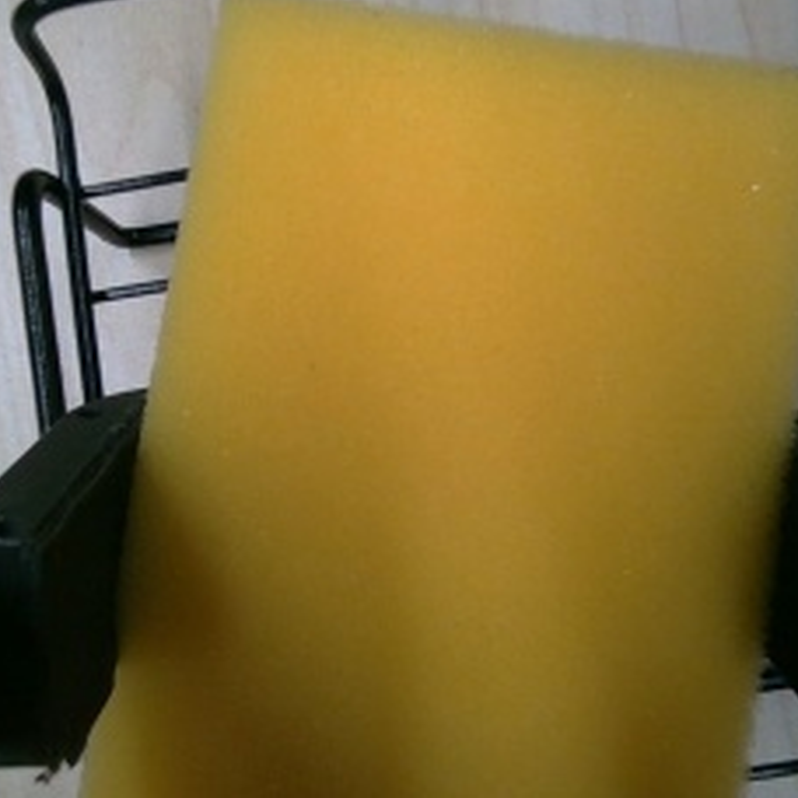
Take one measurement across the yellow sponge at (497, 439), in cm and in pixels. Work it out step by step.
True size ~ 6.6 cm
Endpoints: (150, 389), (777, 481)
Size in the image = sqrt((777 - 150)**2 + (481 - 389)**2) = 634 px
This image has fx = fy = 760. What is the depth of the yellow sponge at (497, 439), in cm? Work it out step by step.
Distance = focal length * true size / size in the image = 760 * 6.6 / 634 = 7.9 cm
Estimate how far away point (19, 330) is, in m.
0.158
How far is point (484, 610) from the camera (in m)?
0.077
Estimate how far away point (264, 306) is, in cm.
7.6
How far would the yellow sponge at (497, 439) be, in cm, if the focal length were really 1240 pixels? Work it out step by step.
Distance = focal length * true size / size in the image = 1240 * 6.6 / 634 = 12.9 cm
